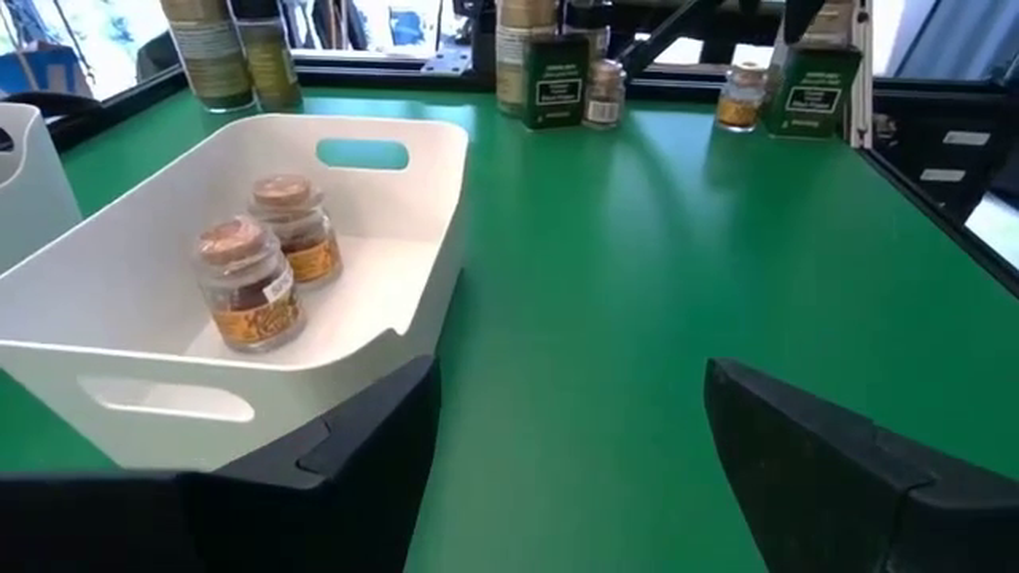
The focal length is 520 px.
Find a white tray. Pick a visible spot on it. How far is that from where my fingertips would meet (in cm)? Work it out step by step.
Where the fingertips would meet: pixel (561, 382), depth ≈ 11.0 cm
White tray: pixel (136, 373), depth ≈ 15.4 cm
Ahead = object depth - fingertip depth = 15.4 - 11.0 = 4.4 cm
Right of the fingertips ≈ -12.4 cm
Down from the fingertips ≈ 0.5 cm
Straight-line distance = √(ahead² + right² + down²) = √(4.4² + (-12.4)² + 0.5²) = 13.2 cm
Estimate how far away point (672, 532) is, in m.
0.193
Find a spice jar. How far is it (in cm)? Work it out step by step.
Location: (245, 276)
Edge pixels: (224, 223), (273, 348)
Span in the image = √((273 - 224)² + (348 - 223)²) = 134 px
Physical span ≈ 6.4 cm
Distance = focal length · physical span / span in the image = 520 · 6.4 / 134 = 24.8 cm
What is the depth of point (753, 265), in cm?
33.0
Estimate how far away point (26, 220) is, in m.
0.295
